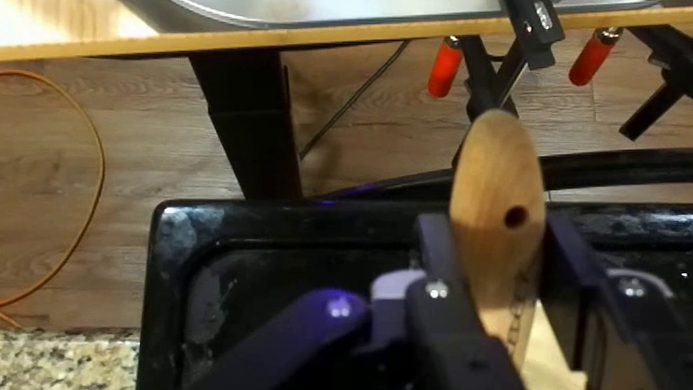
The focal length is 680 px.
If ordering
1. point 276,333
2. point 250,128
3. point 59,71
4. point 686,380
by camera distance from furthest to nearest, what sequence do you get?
point 59,71, point 250,128, point 276,333, point 686,380

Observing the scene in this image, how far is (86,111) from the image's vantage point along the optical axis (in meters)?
1.37

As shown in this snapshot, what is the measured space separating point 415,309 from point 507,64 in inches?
14.35

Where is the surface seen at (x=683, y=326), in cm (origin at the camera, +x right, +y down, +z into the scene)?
(5.4, 2.1, 10.7)

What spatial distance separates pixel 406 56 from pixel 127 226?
65.6cm

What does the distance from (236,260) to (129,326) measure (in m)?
0.97

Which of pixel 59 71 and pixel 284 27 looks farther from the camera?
pixel 59 71

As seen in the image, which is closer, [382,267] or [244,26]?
[382,267]

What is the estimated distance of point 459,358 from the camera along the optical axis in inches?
3.85

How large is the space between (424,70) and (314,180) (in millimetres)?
335

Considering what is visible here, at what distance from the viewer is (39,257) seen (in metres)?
1.28

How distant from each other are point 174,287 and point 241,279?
0.03 meters

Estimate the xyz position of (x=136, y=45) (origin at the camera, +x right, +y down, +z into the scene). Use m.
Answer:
(-0.130, -0.093, 0.433)

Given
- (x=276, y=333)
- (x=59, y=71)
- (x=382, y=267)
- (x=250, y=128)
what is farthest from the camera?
(x=59, y=71)

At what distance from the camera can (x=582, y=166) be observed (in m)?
0.46

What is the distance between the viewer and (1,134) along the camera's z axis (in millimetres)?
1352

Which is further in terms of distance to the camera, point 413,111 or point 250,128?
point 413,111

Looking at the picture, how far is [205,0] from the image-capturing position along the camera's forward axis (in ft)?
1.39

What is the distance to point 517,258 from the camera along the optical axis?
159mm

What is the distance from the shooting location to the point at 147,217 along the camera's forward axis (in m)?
1.31

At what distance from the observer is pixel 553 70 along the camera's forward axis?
144.3cm

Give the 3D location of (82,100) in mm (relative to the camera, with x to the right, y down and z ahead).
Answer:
(-521, -188, 1380)
